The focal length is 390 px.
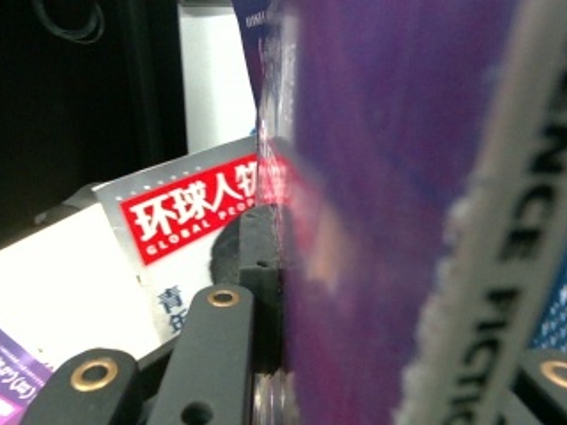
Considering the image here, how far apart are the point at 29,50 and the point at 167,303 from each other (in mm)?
1494

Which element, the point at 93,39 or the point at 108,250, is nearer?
the point at 108,250

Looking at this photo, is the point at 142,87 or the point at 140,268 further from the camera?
the point at 142,87

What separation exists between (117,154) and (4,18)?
2.267ft

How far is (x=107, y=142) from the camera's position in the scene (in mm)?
1712

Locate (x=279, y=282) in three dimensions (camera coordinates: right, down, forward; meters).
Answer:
(-0.001, 0.017, 0.096)

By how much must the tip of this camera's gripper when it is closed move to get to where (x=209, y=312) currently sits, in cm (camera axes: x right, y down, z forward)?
(-1.5, 1.4, -3.6)

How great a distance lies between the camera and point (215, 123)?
1.90 meters

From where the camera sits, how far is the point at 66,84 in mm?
1475

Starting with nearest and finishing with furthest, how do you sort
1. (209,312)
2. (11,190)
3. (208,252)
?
(209,312), (208,252), (11,190)

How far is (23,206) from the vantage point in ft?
5.03

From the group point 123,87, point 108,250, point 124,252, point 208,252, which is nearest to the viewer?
point 124,252

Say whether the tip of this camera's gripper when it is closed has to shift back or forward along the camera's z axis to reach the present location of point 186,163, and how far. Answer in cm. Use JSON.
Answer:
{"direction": "forward", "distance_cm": 17.5}

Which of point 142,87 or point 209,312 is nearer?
point 209,312

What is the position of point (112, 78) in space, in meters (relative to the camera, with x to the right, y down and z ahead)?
(-0.746, -0.584, 1.622)

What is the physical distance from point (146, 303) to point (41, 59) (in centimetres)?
151.3

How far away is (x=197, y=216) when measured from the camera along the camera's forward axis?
0.974 ft

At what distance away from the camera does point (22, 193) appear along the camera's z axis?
1.50 meters

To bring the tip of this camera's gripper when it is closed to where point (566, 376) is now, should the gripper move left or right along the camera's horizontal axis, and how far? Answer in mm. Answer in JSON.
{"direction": "right", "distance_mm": 45}

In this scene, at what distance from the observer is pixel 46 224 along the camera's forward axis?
64.87 inches

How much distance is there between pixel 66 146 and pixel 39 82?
279 millimetres

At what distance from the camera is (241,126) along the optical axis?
1845mm

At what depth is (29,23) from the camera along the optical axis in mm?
1299

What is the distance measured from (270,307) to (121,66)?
1.82 m

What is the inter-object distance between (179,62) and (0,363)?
1.41 m

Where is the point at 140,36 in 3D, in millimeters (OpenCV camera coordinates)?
(-573, -708, 1500)

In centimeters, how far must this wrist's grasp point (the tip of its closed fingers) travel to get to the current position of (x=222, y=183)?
20.4
